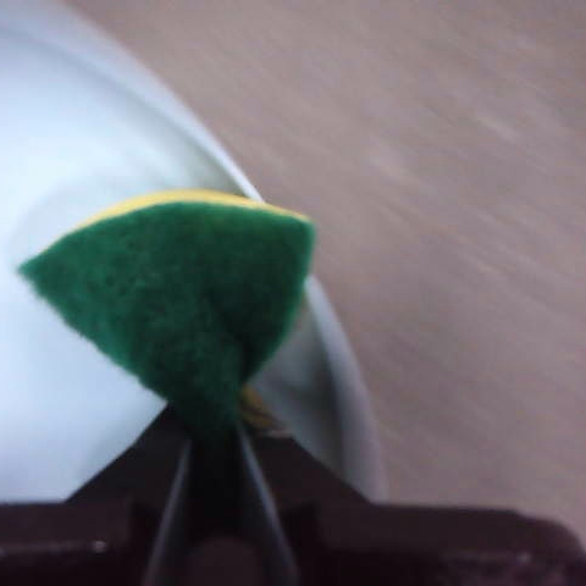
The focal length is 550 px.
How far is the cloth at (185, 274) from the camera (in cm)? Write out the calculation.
Real span ~ 4.3 cm
Opposite edges: (114, 361), (247, 200)
Span in pixels = sqrt((247 - 114)**2 + (361 - 200)**2) = 209 px
Distance from the camera = focal length * real span / span in pixels = 550 * 4.3 / 209 = 11.3 cm
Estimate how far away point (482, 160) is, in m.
0.35
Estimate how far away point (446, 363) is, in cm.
30.0
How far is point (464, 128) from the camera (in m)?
0.36
